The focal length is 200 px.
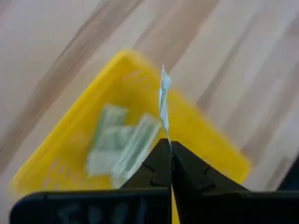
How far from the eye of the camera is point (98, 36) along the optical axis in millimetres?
172

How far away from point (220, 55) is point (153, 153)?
169 millimetres

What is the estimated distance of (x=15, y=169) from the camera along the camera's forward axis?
0.167 metres

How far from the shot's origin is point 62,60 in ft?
0.545

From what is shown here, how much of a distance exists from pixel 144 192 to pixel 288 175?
32.6 centimetres

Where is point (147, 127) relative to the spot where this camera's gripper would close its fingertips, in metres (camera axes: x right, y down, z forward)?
(-0.014, -0.005, 0.084)

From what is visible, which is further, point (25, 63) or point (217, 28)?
point (217, 28)

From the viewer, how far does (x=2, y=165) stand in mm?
163

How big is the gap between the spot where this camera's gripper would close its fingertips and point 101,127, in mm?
89

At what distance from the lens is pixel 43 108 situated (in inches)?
6.58

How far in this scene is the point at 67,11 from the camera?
0.162 m

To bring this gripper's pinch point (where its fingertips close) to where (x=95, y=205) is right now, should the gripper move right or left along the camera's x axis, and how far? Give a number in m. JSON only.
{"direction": "left", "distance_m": 0.022}

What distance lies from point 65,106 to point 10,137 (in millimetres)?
48

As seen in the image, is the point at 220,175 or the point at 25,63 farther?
the point at 25,63

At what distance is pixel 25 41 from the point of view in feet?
0.512

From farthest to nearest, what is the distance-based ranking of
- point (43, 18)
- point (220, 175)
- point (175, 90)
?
point (175, 90) > point (43, 18) > point (220, 175)

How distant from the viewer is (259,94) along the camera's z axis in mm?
242

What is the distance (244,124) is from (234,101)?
3.4 centimetres

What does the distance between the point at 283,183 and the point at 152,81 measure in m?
0.247

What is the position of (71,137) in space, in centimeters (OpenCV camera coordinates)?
(-6.7, 2.2, 17.4)

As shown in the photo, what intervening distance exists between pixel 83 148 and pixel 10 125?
59 millimetres

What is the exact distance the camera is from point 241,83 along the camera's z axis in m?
0.230

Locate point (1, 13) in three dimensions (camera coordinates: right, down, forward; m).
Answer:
(-0.108, -0.072, 0.149)

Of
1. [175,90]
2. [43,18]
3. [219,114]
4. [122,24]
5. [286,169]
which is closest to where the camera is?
[43,18]

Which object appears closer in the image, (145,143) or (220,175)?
(220,175)

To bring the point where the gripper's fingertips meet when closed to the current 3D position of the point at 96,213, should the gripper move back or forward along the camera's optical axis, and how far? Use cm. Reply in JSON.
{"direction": "back", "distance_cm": 7.3}

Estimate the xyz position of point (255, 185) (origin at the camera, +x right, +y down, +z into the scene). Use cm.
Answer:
(14.0, 9.8, 26.2)
